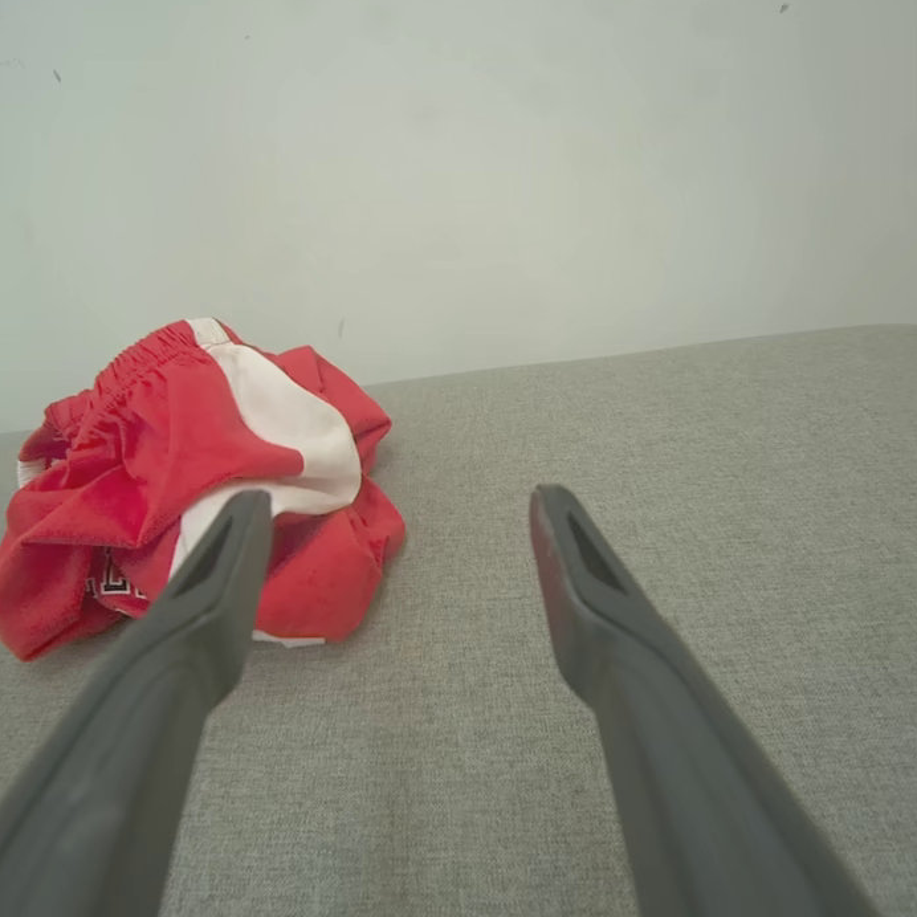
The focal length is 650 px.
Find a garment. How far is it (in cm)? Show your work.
Position in the image: (207, 418)
Opposite edges: (14, 495), (366, 474)
Apparent span = sqrt((366 - 14)^2 + (495 - 474)^2) = 353 px
Actual span: about 13.1 cm
Distance = focal length * actual span / apparent span = 650 * 13.1 / 353 = 24.1 cm
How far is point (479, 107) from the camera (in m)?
0.538
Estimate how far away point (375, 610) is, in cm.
25.6
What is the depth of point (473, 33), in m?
0.512
